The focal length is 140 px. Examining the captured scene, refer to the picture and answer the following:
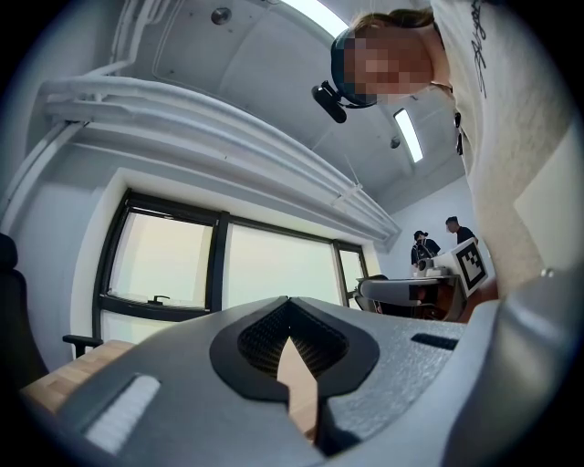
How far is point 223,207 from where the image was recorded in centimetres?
114.7

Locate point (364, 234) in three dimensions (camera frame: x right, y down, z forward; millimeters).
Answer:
(1343, 55, 2383)

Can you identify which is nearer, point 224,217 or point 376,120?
point 224,217

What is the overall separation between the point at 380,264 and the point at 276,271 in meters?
2.15

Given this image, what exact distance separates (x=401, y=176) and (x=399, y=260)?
2.10 m

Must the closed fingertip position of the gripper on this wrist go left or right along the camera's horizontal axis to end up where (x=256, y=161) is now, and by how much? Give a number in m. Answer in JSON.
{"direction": "left", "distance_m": 0.273}

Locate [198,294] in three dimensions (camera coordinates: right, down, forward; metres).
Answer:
(-0.728, 0.486, 0.898)

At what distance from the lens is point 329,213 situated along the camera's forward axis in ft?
6.07

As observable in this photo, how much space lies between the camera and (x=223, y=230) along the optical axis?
1118 mm

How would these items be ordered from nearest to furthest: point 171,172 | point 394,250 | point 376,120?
point 171,172, point 376,120, point 394,250

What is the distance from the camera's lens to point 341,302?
5.825 feet

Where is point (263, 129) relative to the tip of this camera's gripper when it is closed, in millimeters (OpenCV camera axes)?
(-194, -714, 652)

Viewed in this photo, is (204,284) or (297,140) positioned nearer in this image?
(204,284)

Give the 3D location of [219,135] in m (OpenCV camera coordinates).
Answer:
(-0.487, -0.649, 0.750)

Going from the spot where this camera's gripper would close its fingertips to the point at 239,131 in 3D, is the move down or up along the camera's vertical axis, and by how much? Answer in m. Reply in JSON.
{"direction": "up", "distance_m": 0.738}

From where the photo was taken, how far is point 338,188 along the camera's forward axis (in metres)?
1.39

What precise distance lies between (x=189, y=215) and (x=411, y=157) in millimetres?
4014

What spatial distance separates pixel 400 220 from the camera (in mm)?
2816

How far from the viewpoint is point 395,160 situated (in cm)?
241.5

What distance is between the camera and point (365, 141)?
207.8 cm

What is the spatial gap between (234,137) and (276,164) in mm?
365

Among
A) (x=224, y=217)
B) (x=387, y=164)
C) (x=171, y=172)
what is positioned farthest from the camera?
(x=387, y=164)

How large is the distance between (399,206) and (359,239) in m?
1.75

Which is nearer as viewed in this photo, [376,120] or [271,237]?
[271,237]

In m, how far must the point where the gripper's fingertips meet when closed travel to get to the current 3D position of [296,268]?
1.50

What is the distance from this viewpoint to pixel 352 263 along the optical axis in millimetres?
2311

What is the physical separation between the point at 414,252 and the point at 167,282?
12.631 feet
